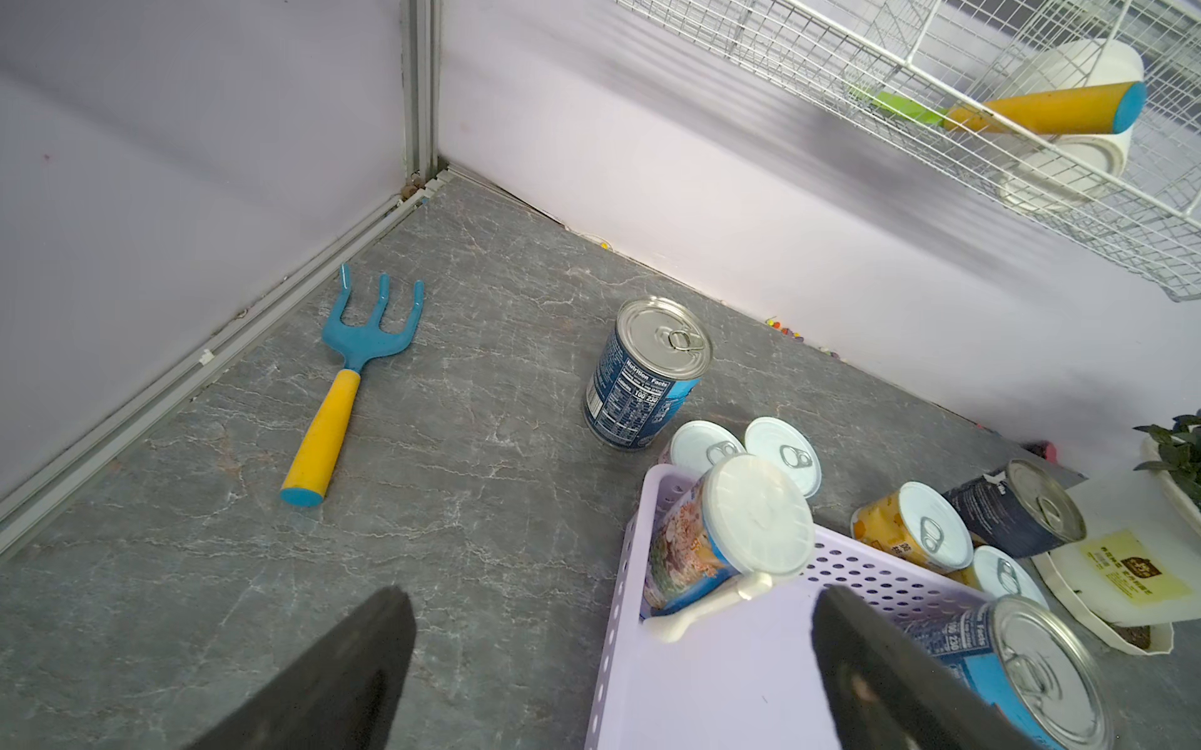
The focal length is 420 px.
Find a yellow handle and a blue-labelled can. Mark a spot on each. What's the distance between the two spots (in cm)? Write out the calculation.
Yellow handle: at (310, 472), depth ≈ 28.5 cm
Blue-labelled can: at (657, 357), depth ≈ 33.0 cm
Gap across the image ≈ 25.1 cm
Depth gap = 33.0 - 28.5 = 4.5 cm
Straight-line distance = √(gap across the image² + depth gap²) = √(25.1² + 4.5²) = 25.5 cm
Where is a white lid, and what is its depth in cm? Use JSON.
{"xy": [773, 439], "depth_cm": 38.7}
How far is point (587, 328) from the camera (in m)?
0.481
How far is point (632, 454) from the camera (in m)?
0.402
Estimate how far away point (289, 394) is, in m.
0.334
